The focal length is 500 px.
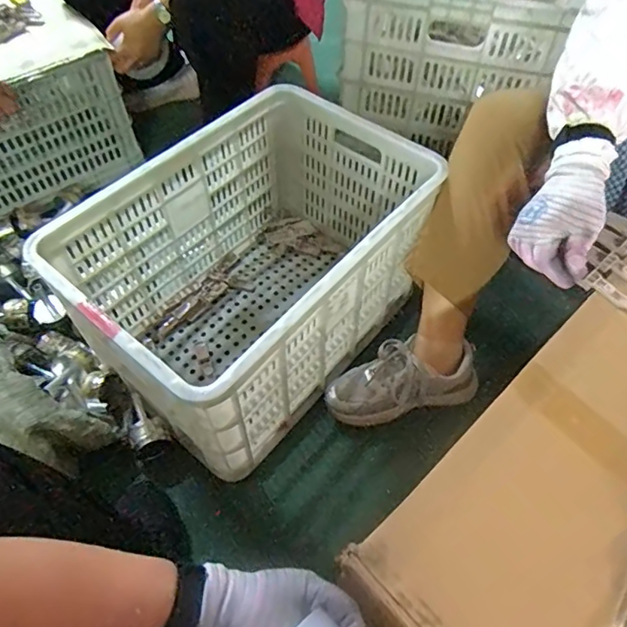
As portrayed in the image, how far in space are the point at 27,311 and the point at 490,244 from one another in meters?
0.848

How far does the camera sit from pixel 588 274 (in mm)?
591

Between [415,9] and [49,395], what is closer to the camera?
[49,395]

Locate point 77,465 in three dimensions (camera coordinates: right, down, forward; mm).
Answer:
(-354, 228, 753)

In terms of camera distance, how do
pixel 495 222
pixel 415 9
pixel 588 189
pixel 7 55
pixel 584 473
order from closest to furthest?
1. pixel 584 473
2. pixel 588 189
3. pixel 495 222
4. pixel 415 9
5. pixel 7 55

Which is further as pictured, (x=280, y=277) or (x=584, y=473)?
(x=280, y=277)

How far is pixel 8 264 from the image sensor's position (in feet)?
3.393

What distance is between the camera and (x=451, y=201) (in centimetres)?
77.3

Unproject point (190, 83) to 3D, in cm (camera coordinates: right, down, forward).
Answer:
(-33.6, -62.9, 137.7)

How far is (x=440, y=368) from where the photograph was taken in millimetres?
803

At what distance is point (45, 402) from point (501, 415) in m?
0.642

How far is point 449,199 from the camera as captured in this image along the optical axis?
2.539ft

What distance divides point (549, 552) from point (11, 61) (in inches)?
52.63

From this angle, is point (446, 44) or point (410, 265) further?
point (446, 44)

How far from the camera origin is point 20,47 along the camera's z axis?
3.543ft

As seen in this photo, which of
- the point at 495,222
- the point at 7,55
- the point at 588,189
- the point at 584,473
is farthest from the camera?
the point at 7,55

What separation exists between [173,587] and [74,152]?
3.535 ft

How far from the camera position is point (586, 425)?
0.493 meters

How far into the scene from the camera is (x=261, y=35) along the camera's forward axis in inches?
48.74

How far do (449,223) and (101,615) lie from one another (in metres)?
0.666

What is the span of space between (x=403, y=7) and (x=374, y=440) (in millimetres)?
799

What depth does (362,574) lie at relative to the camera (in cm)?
41.1

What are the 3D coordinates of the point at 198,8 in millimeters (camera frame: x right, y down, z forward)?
(-251, -663, 1095)
